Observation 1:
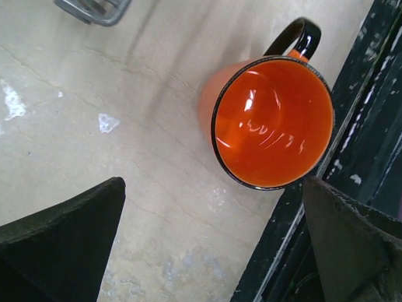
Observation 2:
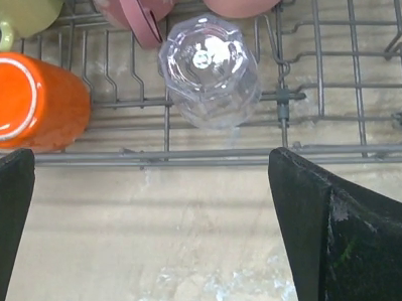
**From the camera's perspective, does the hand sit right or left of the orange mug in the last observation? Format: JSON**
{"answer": "right"}

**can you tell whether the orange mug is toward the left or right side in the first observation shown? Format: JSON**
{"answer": "right"}

